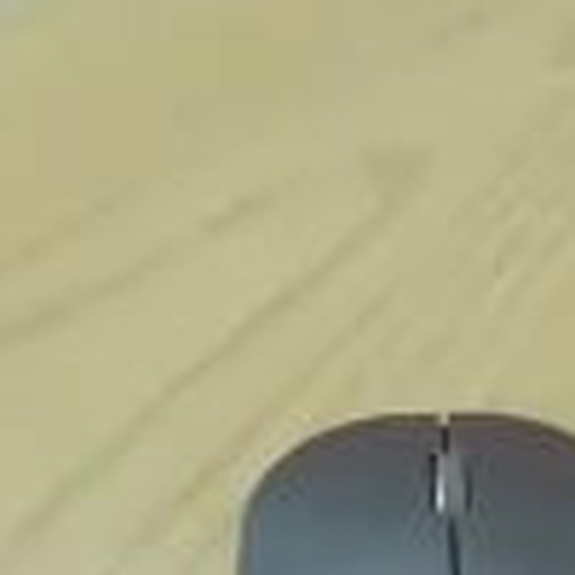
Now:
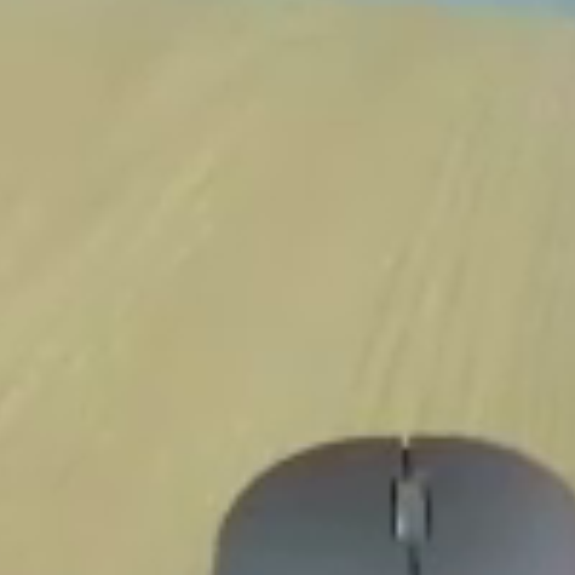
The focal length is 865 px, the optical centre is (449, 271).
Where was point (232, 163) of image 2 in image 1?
out of view
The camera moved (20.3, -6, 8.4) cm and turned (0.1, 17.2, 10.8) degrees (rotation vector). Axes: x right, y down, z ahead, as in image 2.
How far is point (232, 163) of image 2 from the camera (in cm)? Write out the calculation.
In image 1: out of view, so can't triangulate
Estimated depth ≈ 26.3 cm
